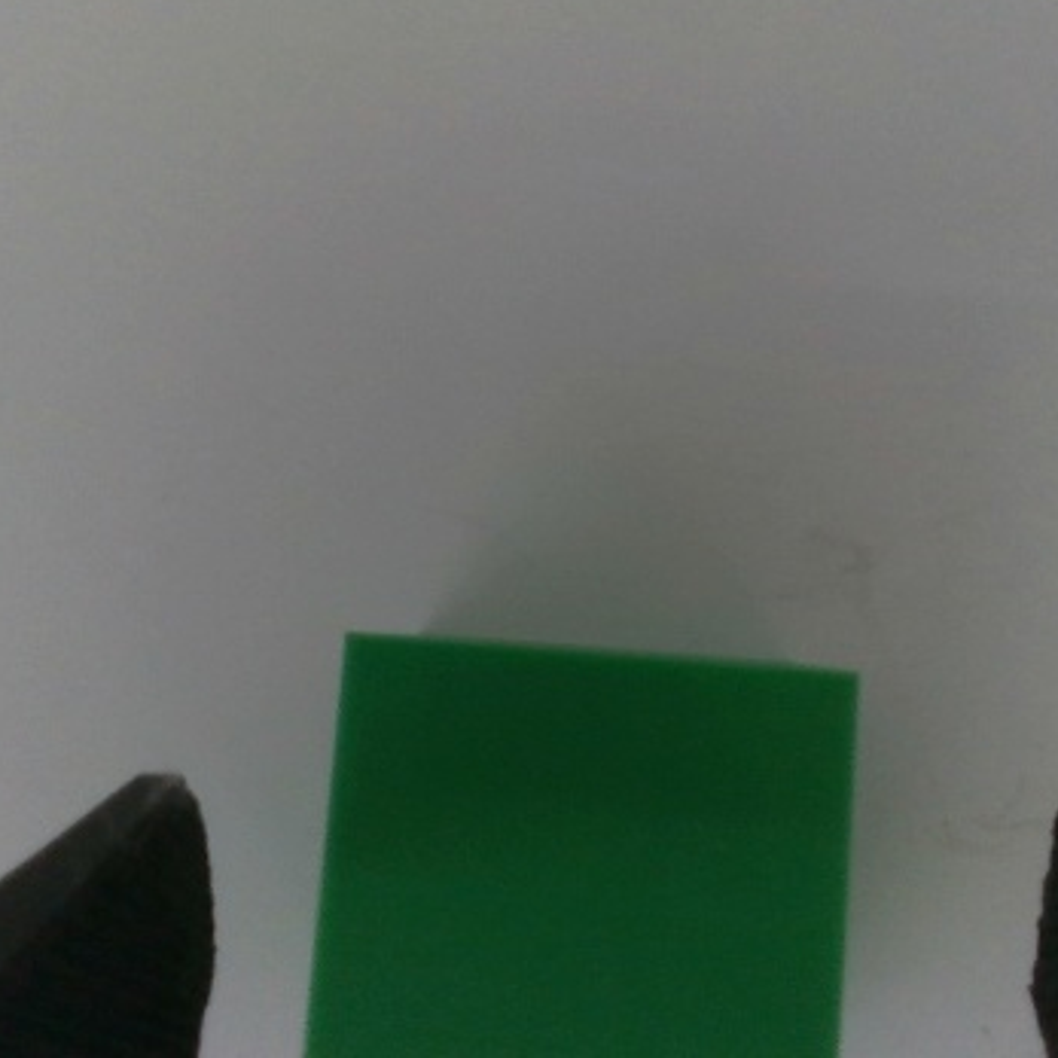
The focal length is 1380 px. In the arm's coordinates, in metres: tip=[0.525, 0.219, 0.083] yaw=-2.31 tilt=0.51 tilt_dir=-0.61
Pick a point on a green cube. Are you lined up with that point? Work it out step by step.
Green cube: pixel (593, 846)
Spot straight below the gripper: (633, 849)
Error right in the image: about -0.004 m
Error up in the image: about 0.000 m
Image right, in the arm's axes = (cos(yaw), sin(yaw)) = (cos(-2.31), sin(-2.31)) = (-0.674, -0.739)
Image up, in the arm's axes = (-sin(yaw), cos(yaw)) = (0.739, -0.674)
Move = error right * image right + error up * image up = -0.004 * (-0.674, -0.739) + 0.000 * (0.739, -0.674) = (0.003, 0.003) m
New position = tip + move = (0.525, 0.219) + (0.003, 0.003) = (0.528, 0.222) m
Length of the move = sqrt(0.003^2 + 0.003^2) = 0.004 m
Lined up (within 0.02 m)? 0.004 < 0.02, so yes
